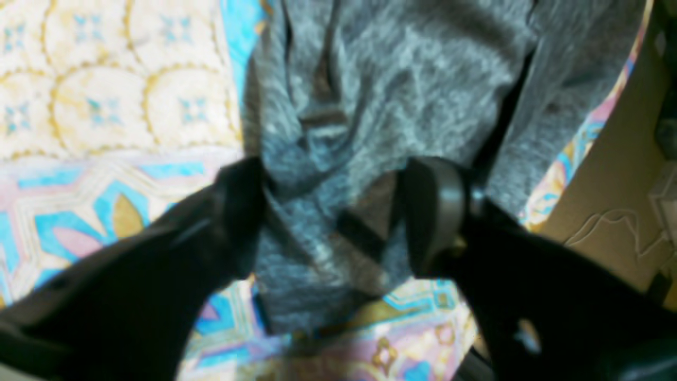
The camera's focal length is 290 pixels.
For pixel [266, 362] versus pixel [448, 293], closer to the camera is pixel [266, 362].
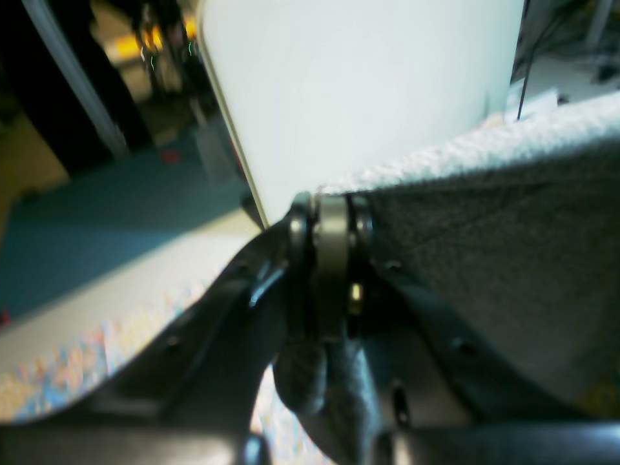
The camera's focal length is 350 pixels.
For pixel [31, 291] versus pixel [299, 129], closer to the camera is pixel [299, 129].
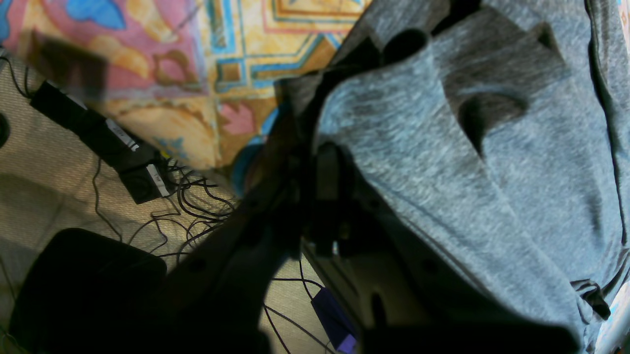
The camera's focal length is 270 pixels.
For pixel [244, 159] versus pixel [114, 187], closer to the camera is pixel [244, 159].
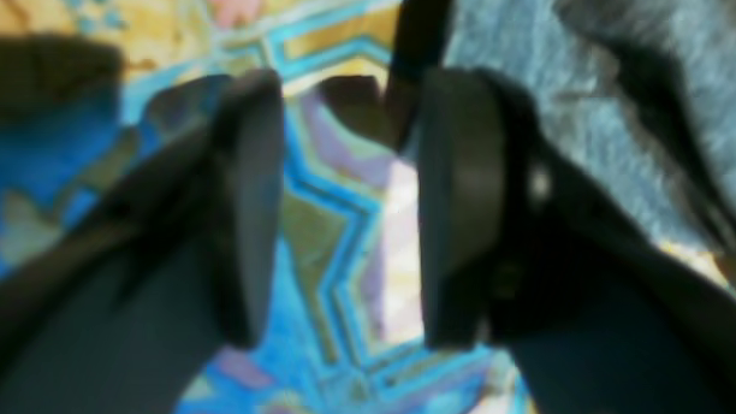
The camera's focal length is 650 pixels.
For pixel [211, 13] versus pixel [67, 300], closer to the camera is pixel [67, 300].
